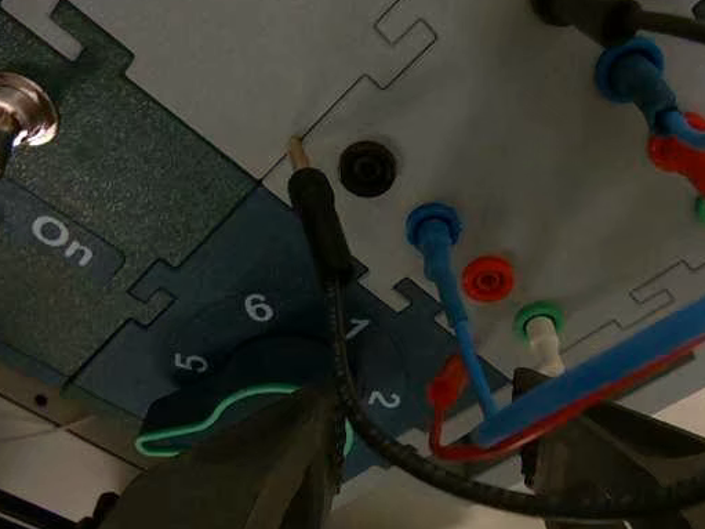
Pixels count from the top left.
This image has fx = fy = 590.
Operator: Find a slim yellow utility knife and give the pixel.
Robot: Not in this picture
Operator: At which pixel can you see a bare red socket, and how far away, in cm?
Robot: 489,276, 15.7 centimetres
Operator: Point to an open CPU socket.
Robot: Not in the image
Operator: I'd like the distance from the camera to the black socket at 369,166. Use cm. Number only.
Robot: 13.9
Operator: What distance is the point at 305,78 from the camera at in cm? Number only.
Robot: 13.0
